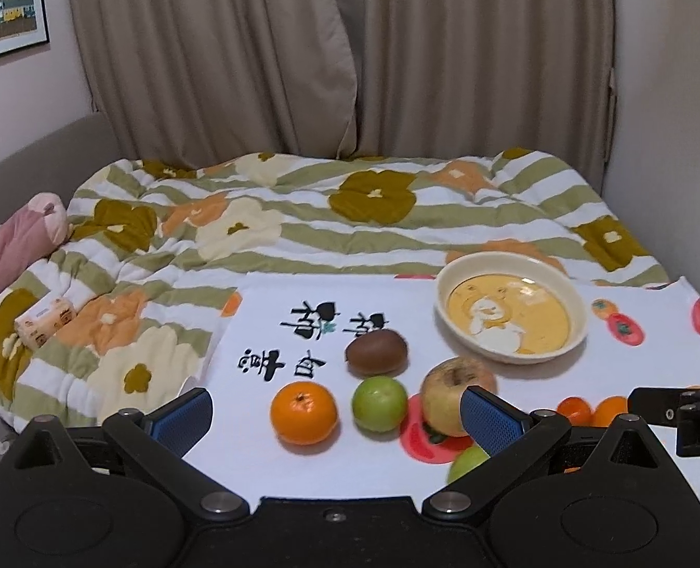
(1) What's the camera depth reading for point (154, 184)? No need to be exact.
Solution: 1.3 m
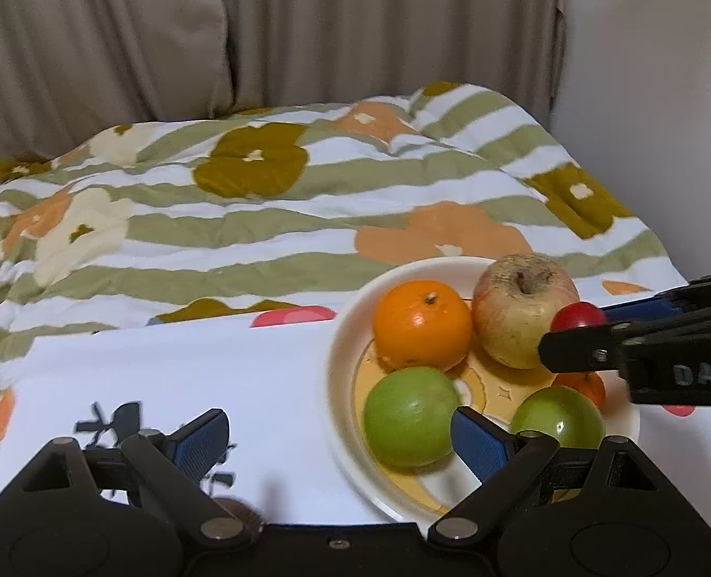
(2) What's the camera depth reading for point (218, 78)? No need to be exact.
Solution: 0.9 m
